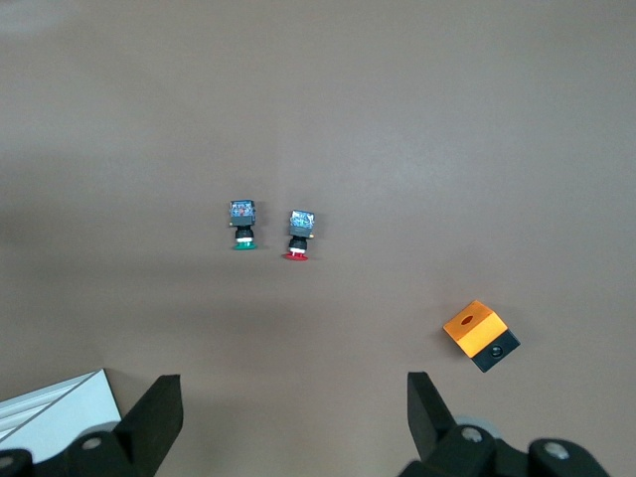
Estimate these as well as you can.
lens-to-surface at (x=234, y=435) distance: 67 centimetres.
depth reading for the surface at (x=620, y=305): 63 centimetres.
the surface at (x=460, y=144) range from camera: 61 centimetres.
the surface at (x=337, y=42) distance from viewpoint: 60 centimetres.
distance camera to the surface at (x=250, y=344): 66 centimetres.
